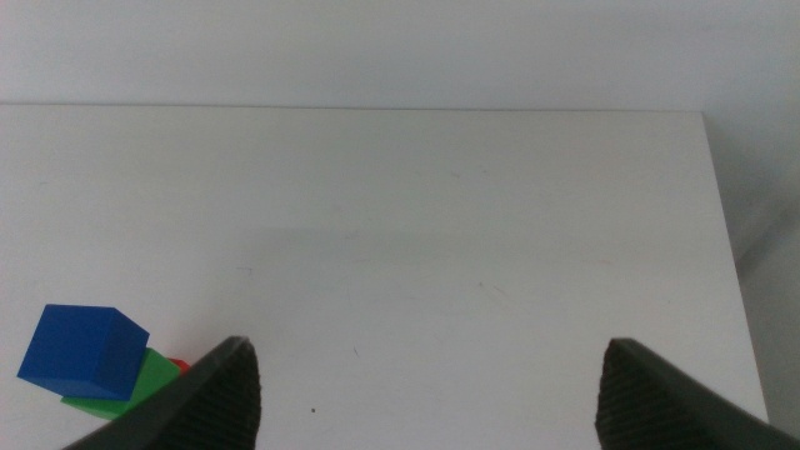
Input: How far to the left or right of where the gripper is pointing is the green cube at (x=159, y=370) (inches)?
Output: left 7.3 inches
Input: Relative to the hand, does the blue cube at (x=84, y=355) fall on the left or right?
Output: left
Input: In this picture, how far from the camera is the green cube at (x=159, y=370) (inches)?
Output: 16.8 inches
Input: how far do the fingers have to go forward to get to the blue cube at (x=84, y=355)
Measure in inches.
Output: 8.7 inches
